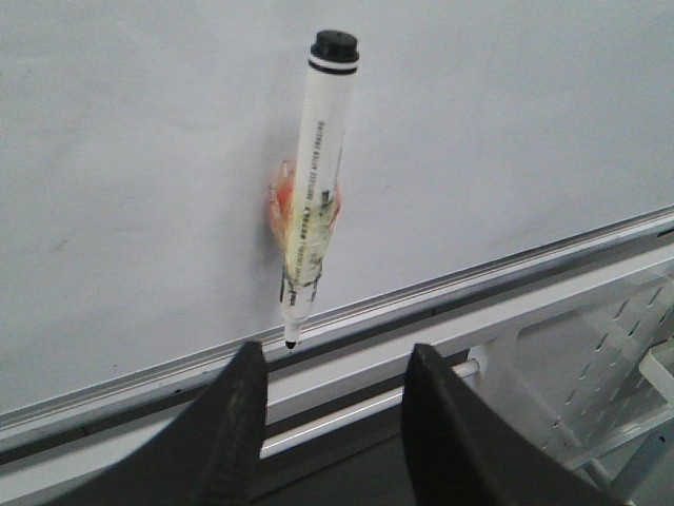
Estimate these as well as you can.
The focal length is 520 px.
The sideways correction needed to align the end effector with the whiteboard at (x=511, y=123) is 8 cm to the right.
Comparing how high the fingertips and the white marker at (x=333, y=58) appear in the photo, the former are lower.
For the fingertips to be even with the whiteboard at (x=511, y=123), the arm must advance 14 cm.
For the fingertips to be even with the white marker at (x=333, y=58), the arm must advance 7 cm.
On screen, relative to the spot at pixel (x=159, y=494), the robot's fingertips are higher.
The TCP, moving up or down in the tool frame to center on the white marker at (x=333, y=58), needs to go 7 cm up.
